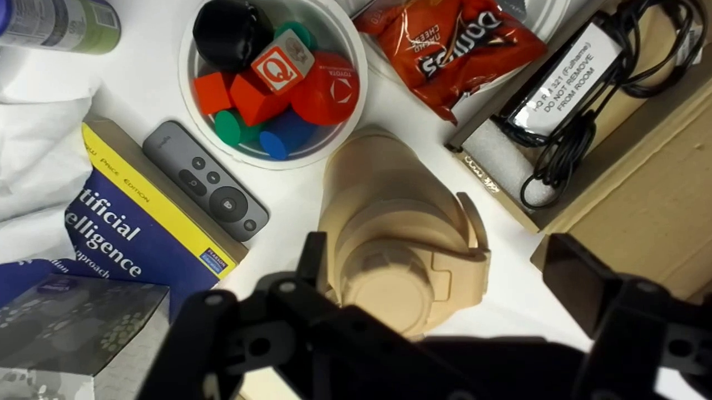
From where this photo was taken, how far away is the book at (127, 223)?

Approximately 383 mm.

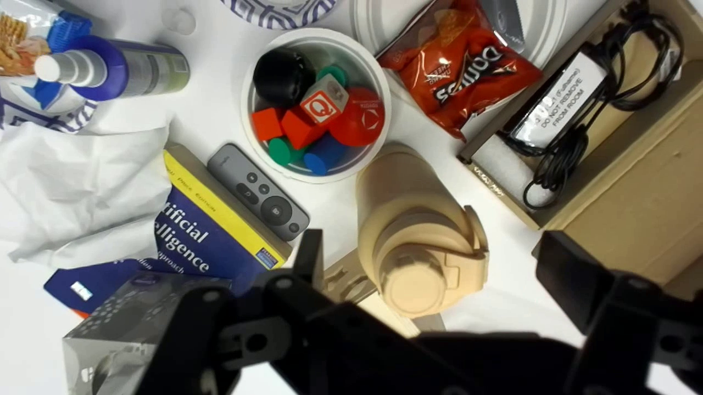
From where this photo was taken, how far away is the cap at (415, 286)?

Approximately 245 mm.

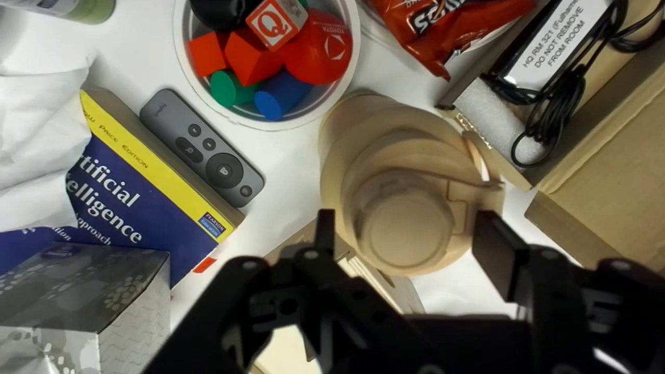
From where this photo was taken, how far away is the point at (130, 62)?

Approximately 373 mm.

